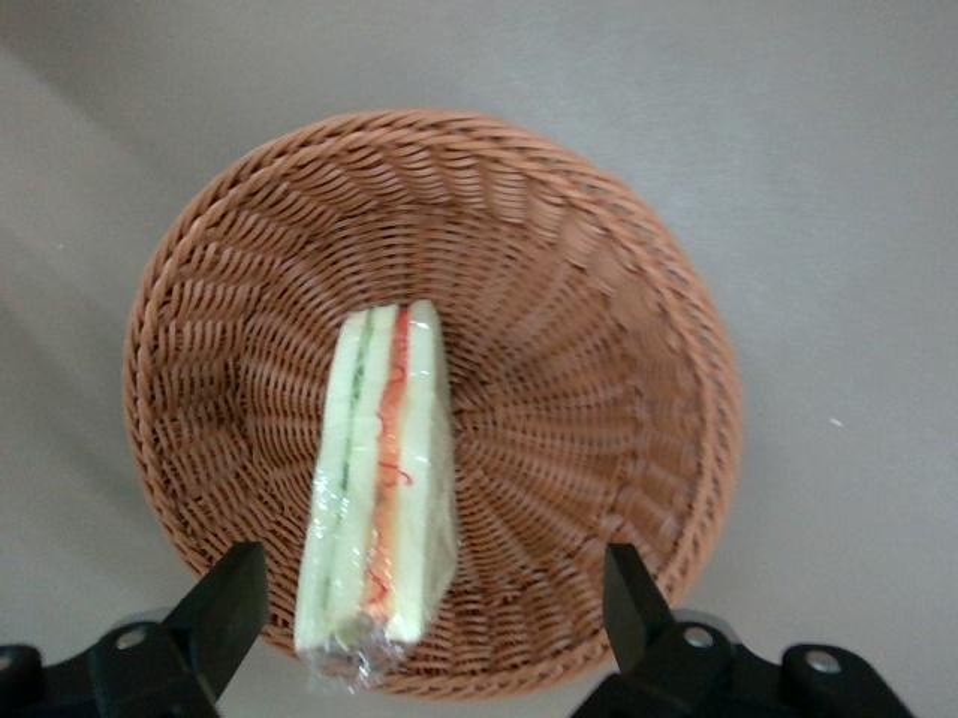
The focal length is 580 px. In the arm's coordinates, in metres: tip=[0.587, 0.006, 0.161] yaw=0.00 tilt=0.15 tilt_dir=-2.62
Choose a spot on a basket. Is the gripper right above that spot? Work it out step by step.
Basket: at (599, 389)
Where the gripper would land: (494, 401)
Error right in the picture ≈ 0.053 m
Error up in the picture ≈ 0.007 m
Picture right, in the arm's axes = (cos(yaw), sin(yaw)) = (cos(0.00), sin(0.00)) = (1.000, 0.000)
Picture up, in the arm's axes = (-sin(yaw), cos(yaw)) = (0.000, 1.000)
Move = error right * picture right + error up * picture up = 0.053 * (1.000, 0.000) + 0.007 * (0.000, 1.000) = (0.053, 0.007) m
Goal = tip + move = (0.587, 0.006) + (0.053, 0.007) = (0.640, 0.013) m
Distance to move = sqrt(0.053^2 + 0.007^2) = 0.053 m
Lined up (within 0.02 m)? 0.053 >= 0.02, so no
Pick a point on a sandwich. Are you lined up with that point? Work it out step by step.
Sandwich: at (376, 485)
Where the gripper would land: (494, 401)
Error right in the picture ≈ -0.040 m
Error up in the picture ≈ -0.013 m
Picture right, in the arm's axes = (cos(yaw), sin(yaw)) = (cos(0.00), sin(0.00)) = (1.000, 0.000)
Picture up, in the arm's axes = (-sin(yaw), cos(yaw)) = (0.000, 1.000)
Move = error right * picture right + error up * picture up = -0.040 * (1.000, 0.000) + (-0.013) * (0.000, 1.000) = (-0.040, -0.013) m
Goal = tip + move = (0.587, 0.006) + (-0.040, -0.013) = (0.547, -0.007) m
Distance to move = sqrt((-0.040)^2 + (-0.013)^2) = 0.042 m
Lined up (within 0.02 m)? 0.042 >= 0.02, so no
